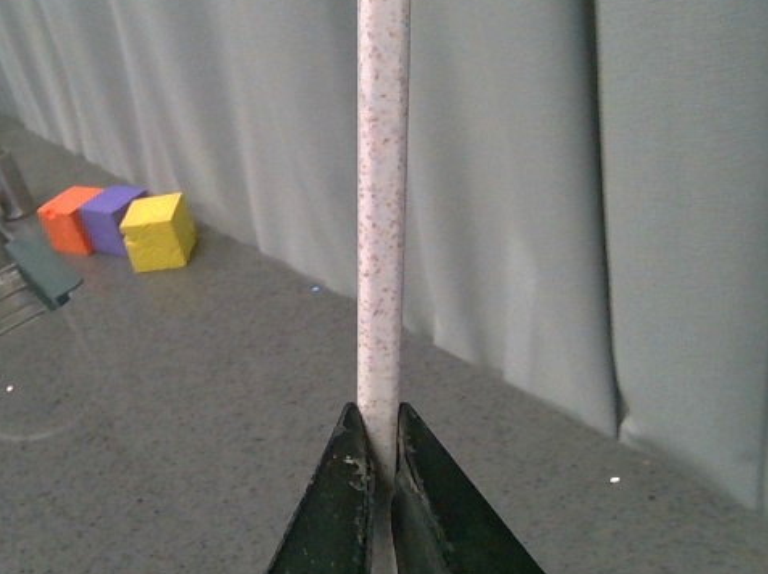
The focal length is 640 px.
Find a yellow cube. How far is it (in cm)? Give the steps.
Position in the image: (158, 230)
Endpoints: (149, 196), (167, 267)
Apparent size = √((167 - 149)² + (267 - 196)²) = 73 px
Real size ≈ 8.3 cm
Distance = focal length · real size / apparent size = 640 · 8.3 / 73 = 72.8 cm
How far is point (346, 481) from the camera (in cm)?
7.8
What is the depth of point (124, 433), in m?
0.505
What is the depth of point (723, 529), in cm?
34.9
